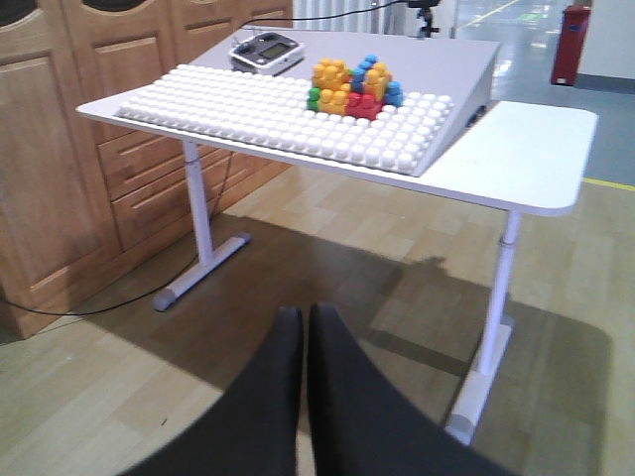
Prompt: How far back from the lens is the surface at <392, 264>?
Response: The distance between the lens and the surface at <392, 264> is 176.4 centimetres.

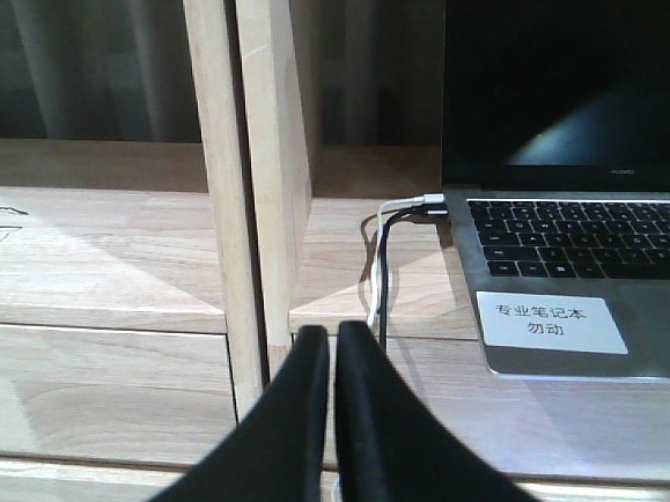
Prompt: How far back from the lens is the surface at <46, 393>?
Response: The distance between the lens and the surface at <46, 393> is 43.0 centimetres.

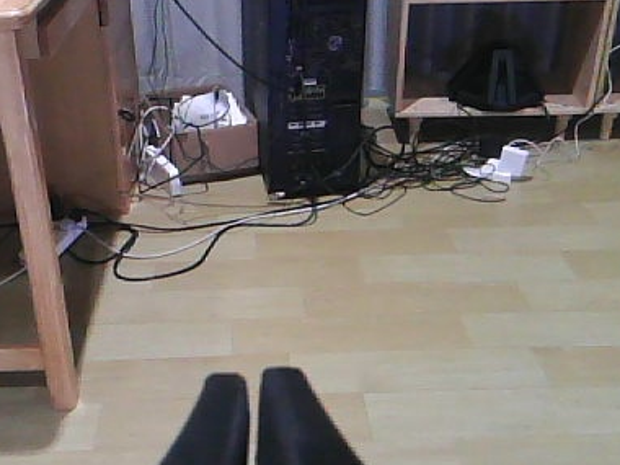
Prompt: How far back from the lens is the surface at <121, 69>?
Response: The distance between the lens and the surface at <121, 69> is 204.0 centimetres.

